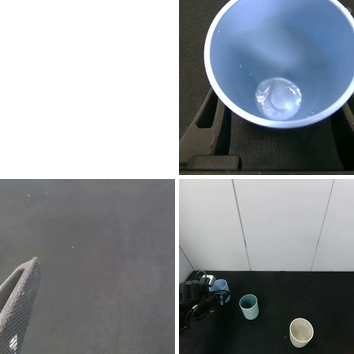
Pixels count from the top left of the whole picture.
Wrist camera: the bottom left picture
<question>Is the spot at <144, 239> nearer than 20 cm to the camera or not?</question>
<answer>Nope.</answer>
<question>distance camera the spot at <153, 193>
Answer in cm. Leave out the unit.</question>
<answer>55.9</answer>
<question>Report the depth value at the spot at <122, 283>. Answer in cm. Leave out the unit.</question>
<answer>35.7</answer>
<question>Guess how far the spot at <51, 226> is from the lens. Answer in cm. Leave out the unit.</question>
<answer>46.9</answer>
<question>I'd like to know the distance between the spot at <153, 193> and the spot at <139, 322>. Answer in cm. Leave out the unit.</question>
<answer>39.3</answer>
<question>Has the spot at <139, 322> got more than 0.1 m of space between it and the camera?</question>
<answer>Yep.</answer>
